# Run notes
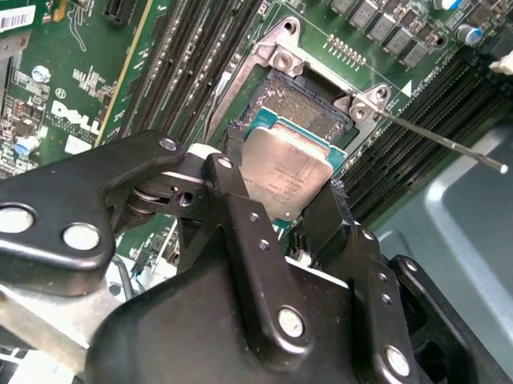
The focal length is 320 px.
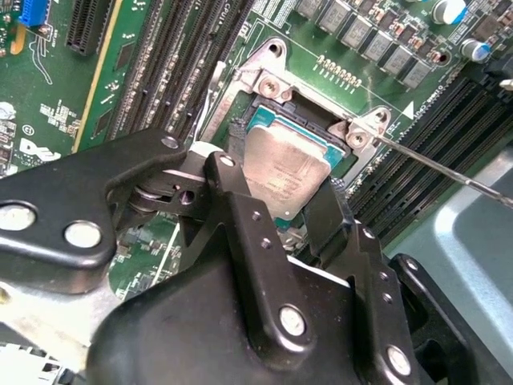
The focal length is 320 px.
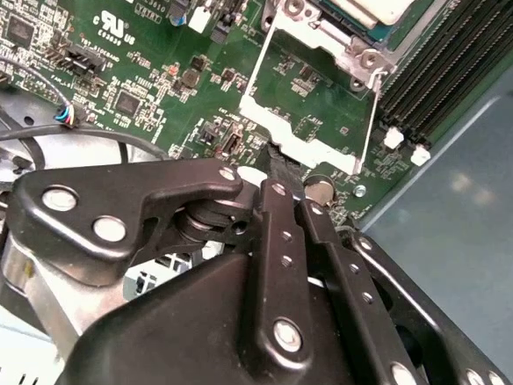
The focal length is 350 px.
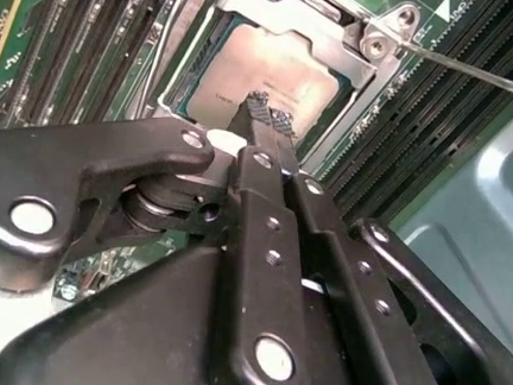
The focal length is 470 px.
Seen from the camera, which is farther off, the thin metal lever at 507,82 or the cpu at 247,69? the cpu
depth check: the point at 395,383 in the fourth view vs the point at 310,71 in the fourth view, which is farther the point at 310,71 in the fourth view
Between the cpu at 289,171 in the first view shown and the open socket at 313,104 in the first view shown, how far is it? 42 millimeters
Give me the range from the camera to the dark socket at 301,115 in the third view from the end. 142 millimeters
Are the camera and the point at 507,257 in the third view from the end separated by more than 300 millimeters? no
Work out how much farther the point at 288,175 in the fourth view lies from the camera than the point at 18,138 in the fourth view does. 51 millimeters
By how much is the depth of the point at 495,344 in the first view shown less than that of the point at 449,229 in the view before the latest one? 52 millimeters
